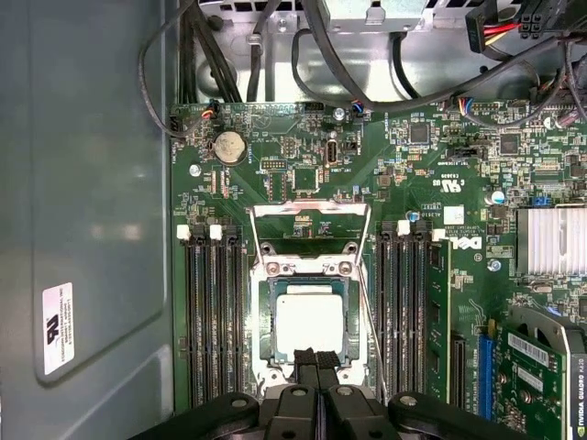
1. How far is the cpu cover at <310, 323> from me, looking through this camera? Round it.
9 in.
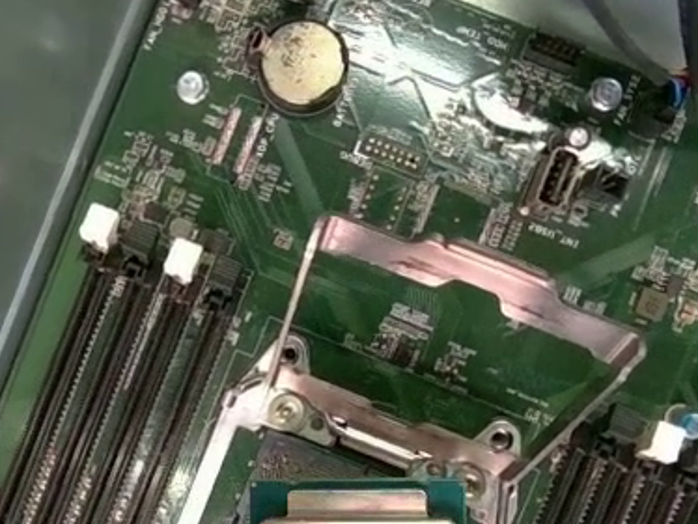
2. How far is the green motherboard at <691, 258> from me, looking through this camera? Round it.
7 in.
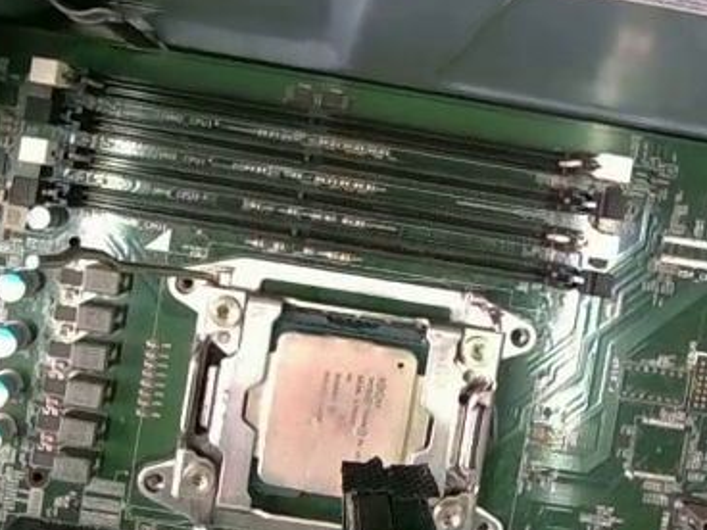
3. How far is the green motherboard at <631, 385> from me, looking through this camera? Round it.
9 in.
